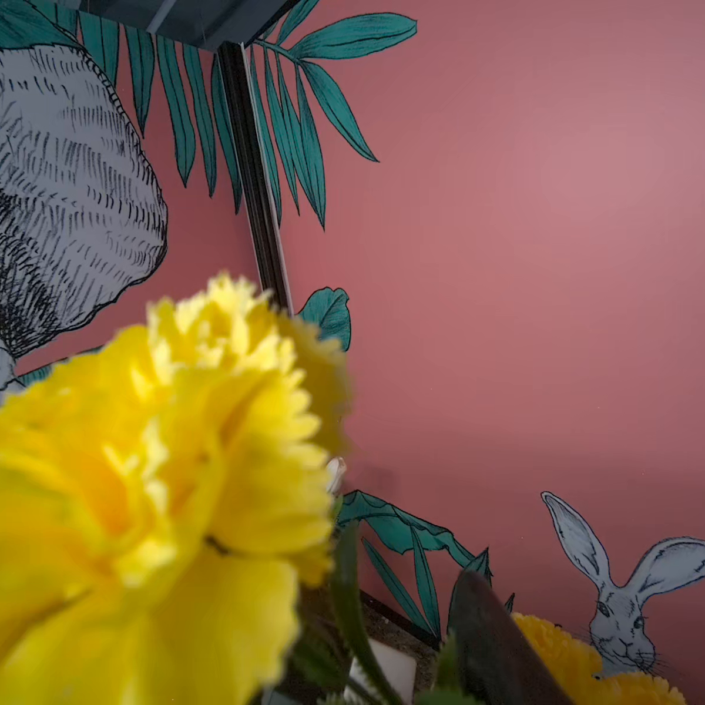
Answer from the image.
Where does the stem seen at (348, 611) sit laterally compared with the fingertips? Left by 0.003 m.
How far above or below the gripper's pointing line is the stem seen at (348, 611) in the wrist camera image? Down by 0.004 m.
